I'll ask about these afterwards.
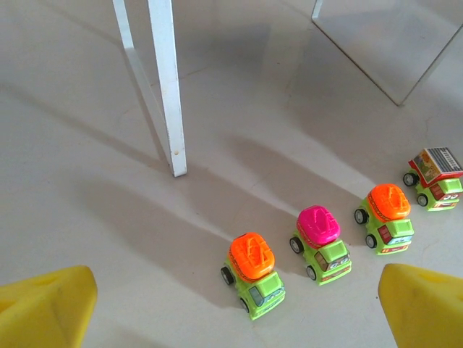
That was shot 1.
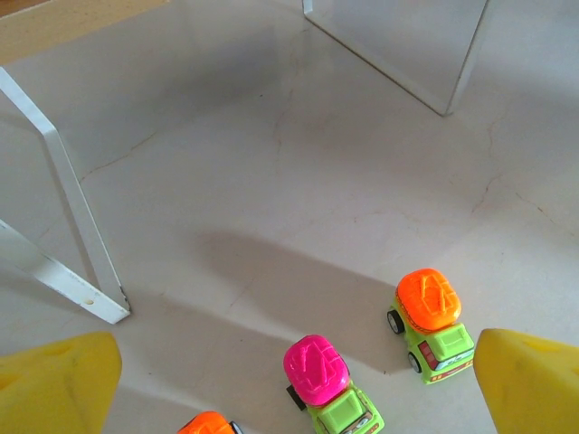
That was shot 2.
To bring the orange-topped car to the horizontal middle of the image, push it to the left.
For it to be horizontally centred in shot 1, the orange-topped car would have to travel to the left.
